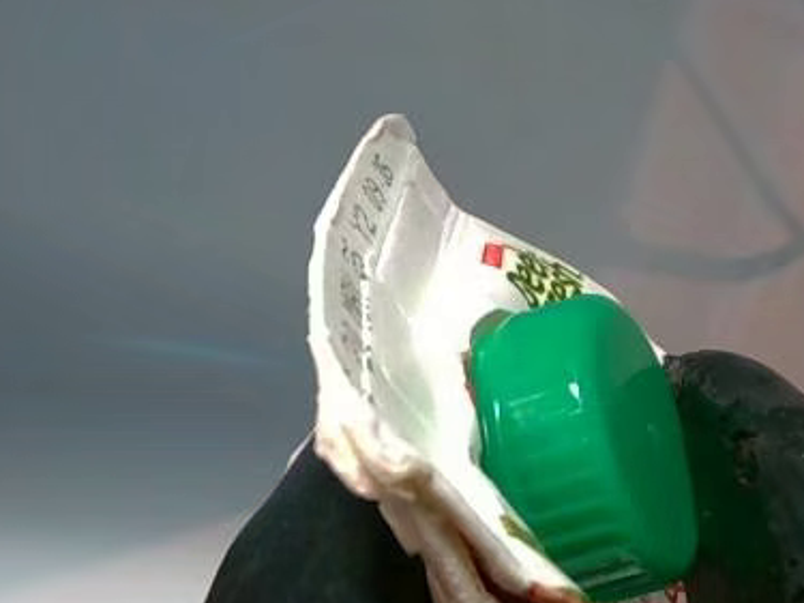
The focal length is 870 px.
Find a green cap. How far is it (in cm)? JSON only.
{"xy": [582, 430], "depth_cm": 7.2}
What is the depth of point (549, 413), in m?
0.073
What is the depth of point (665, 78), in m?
0.244
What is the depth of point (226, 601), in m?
0.061
